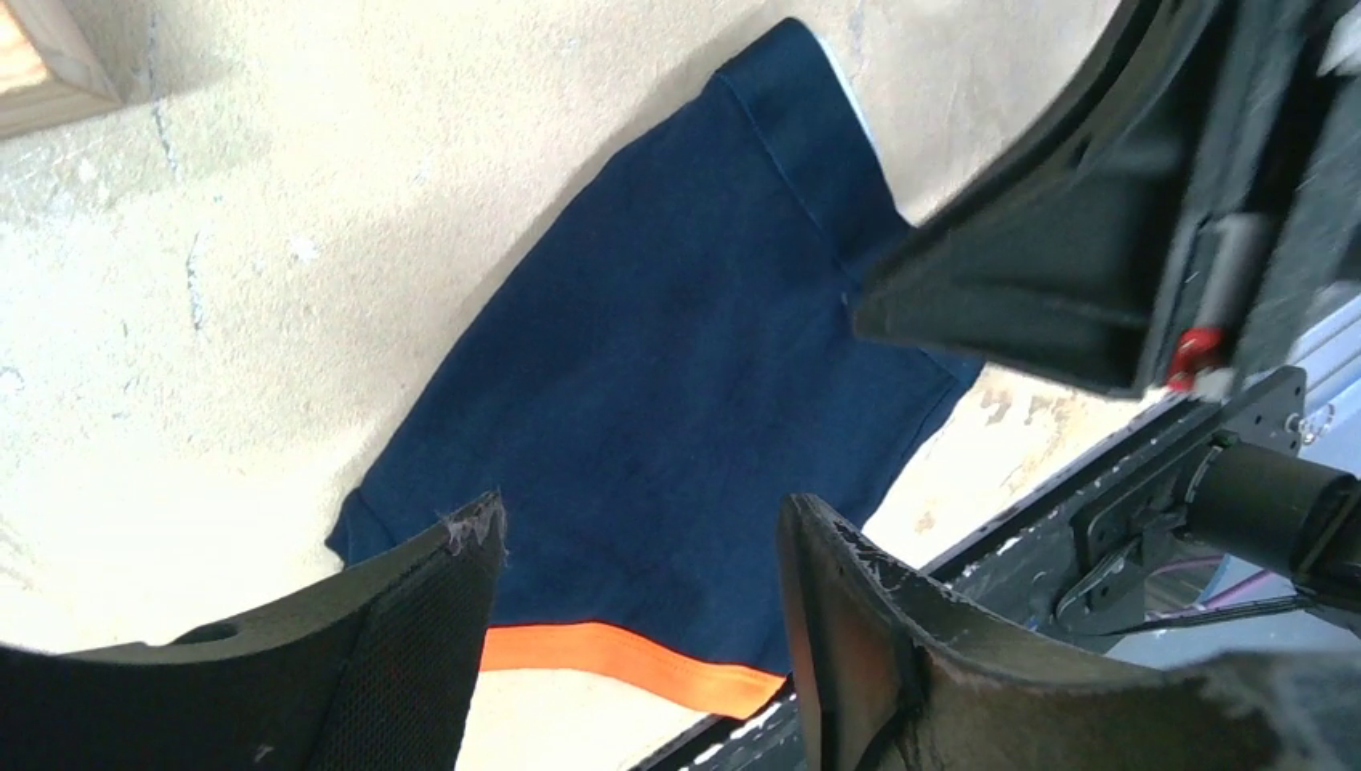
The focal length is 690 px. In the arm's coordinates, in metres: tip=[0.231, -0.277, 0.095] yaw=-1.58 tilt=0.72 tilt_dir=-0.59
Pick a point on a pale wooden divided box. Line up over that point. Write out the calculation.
Pale wooden divided box: pixel (53, 81)
Where the gripper would land: (553, 414)
Offset right in the image ≈ -0.096 m
Offset up in the image ≈ 0.083 m
Image right, in the arm's axes = (cos(yaw), sin(yaw)) = (cos(-1.58), sin(-1.58)) = (-0.009, -1.000)
Image up, in the arm's axes = (-sin(yaw), cos(yaw)) = (1.000, -0.009)
Move = offset right × image right + offset up × image up = -0.096 × (-0.009, -1.000) + 0.083 × (1.000, -0.009) = (0.084, 0.095) m
New position = tip + move = (0.231, -0.277) + (0.084, 0.095) = (0.315, -0.182) m
Length of the move = √(0.084² + 0.095²) = 0.127 m
Lined up before the move (within 0.02 m)? 0.127 ≥ 0.02, so no
